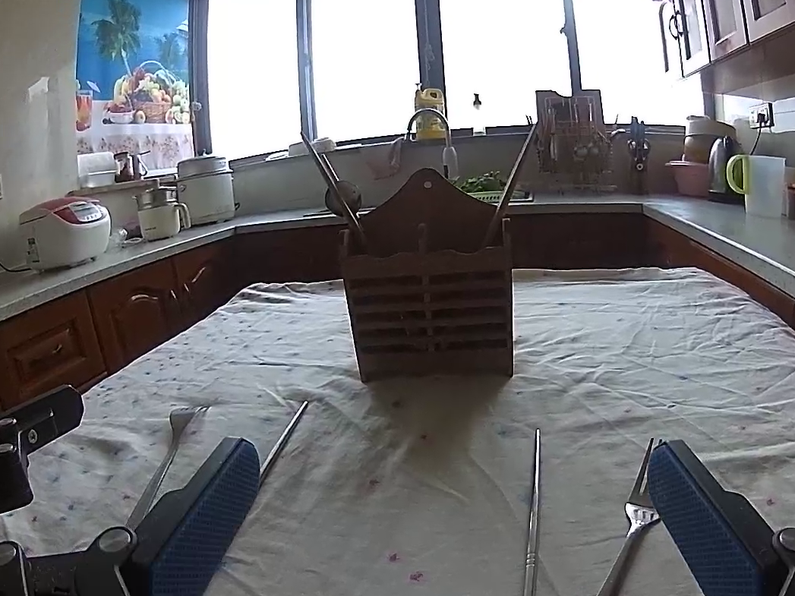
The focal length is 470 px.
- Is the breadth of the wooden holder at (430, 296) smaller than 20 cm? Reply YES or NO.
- YES
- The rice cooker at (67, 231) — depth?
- 101.1 cm
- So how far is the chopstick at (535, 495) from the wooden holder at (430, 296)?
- 19.9 cm
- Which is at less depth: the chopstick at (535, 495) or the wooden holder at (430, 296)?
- the chopstick
